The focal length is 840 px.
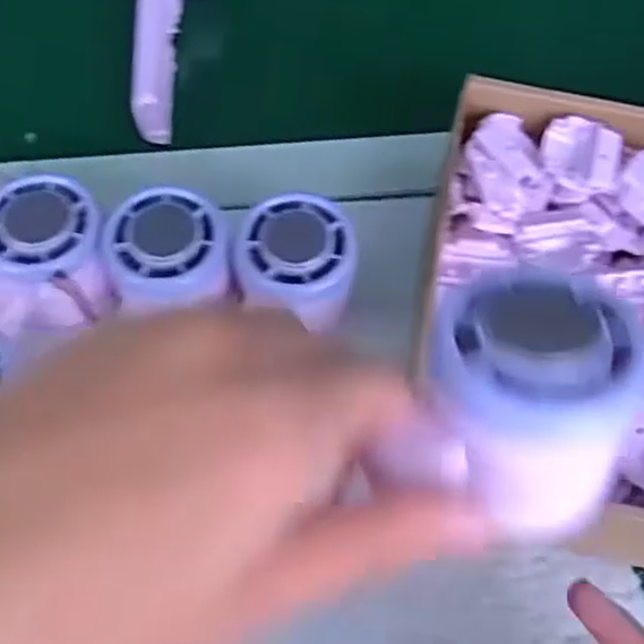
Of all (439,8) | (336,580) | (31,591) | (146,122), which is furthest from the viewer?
(439,8)

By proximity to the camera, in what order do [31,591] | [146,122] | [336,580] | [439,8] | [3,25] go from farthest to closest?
[439,8]
[3,25]
[146,122]
[336,580]
[31,591]

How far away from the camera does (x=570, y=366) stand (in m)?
0.200

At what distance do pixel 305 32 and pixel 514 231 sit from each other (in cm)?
120.4

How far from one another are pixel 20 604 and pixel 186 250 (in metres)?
0.241

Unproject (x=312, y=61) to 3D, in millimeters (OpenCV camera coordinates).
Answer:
(-15, -476, 1523)

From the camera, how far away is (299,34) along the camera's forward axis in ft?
4.925

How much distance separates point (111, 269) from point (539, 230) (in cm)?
19.9

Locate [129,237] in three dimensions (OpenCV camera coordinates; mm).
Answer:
(-86, -38, 382)

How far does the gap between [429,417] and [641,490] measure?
0.179 m

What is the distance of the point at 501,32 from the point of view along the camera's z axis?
4.612 ft

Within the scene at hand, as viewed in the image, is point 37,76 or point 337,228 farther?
point 37,76

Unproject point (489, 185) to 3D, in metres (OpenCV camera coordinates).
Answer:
(0.079, -0.064, 0.390)

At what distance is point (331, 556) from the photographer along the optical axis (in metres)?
0.183

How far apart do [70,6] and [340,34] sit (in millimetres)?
688

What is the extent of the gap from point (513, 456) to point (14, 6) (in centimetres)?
83.3

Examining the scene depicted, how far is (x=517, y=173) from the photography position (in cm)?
39.7

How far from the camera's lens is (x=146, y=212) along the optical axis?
1.273ft

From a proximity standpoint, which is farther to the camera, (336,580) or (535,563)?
(535,563)

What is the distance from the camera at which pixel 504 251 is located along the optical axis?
15.57 inches

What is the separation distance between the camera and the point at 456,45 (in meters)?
1.450

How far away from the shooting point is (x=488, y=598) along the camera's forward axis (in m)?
0.370

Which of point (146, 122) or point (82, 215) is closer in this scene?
point (82, 215)
